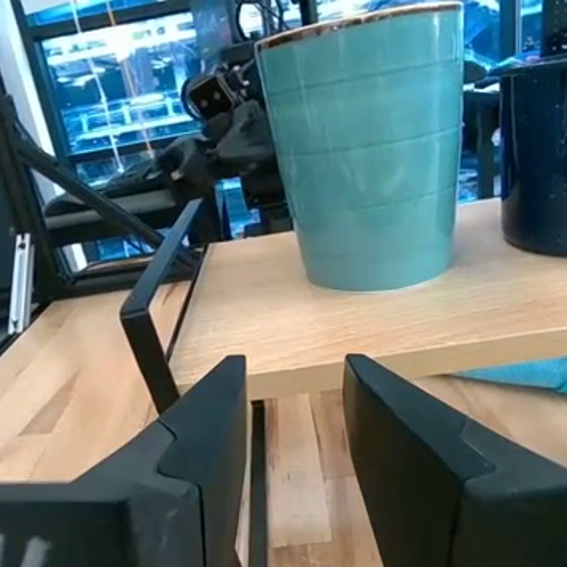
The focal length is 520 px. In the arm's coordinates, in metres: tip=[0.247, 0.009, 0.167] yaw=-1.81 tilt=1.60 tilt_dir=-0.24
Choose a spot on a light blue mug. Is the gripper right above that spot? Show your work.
Light blue mug: at (360, 74)
Going straight down, the gripper lands: below the image
Error right in the image ≈ 0.041 m
Error up in the image ≈ 0.123 m
Image right, in the arm's axes = (cos(yaw), sin(yaw)) = (cos(-1.81), sin(-1.81)) = (-0.237, -0.972)
Image up, in the arm's axes = (-sin(yaw), cos(yaw)) = (0.972, -0.237)
Move = error right × image right + error up × image up = 0.041 × (-0.237, -0.972) + 0.123 × (0.972, -0.237) = (0.110, -0.069) m
Target = tip + move = (0.247, 0.009) + (0.110, -0.069) = (0.357, -0.060) m
Length of the move = √(0.110² + (-0.069)²) = 0.130 m
Lined up (within 0.02 m)? 0.130 ≥ 0.02, so no
